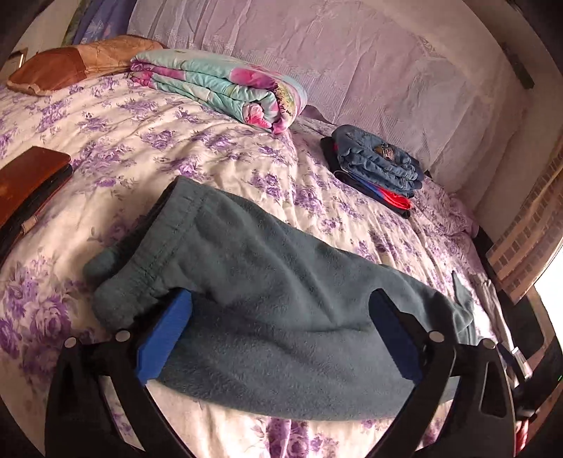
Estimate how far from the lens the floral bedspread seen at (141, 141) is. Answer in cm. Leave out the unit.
20.0
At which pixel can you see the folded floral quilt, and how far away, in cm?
(218, 85), 35.7 cm
